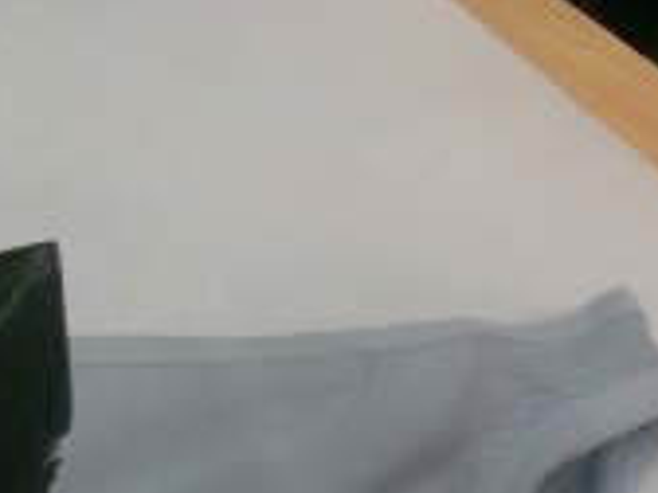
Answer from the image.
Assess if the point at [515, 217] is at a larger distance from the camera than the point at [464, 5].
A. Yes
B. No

B

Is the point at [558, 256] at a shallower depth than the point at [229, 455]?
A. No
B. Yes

A

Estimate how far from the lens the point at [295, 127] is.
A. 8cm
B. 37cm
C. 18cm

B

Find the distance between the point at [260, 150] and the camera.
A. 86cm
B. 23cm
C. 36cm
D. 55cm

C

